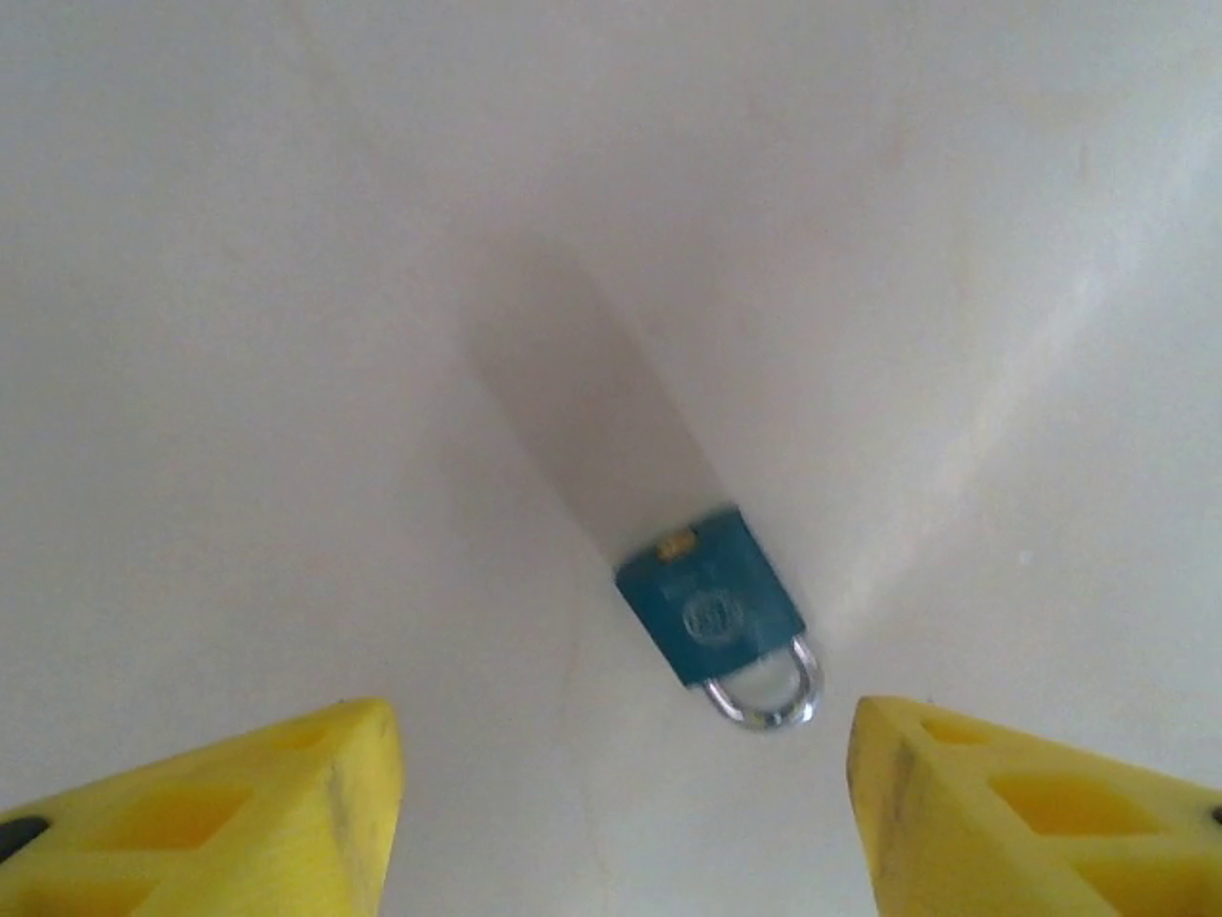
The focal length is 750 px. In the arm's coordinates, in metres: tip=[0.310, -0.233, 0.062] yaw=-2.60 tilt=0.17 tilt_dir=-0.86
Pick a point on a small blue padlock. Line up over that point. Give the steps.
Small blue padlock: at (711, 612)
Going straight down, the gripper lands at: (629, 611)
Error right in the image ≈ 0.014 m
Error up in the image ≈ 0.000 m
Image right, in the arm's axes = (cos(yaw), sin(yaw)) = (cos(-2.60), sin(-2.60)) = (-0.857, -0.516)
Image up, in the arm's axes = (-sin(yaw), cos(yaw)) = (0.516, -0.857)
Move = error right × image right + error up × image up = 0.014 × (-0.857, -0.516) + 0.000 × (0.516, -0.857) = (-0.012, -0.007) m
Target = tip + move = (0.310, -0.233) + (-0.012, -0.007) = (0.298, -0.240) m
Distance to move = √((-0.012)² + (-0.007)²) = 0.014 m
Lined up already (within 0.02 m)? 0.014 < 0.02, so yes
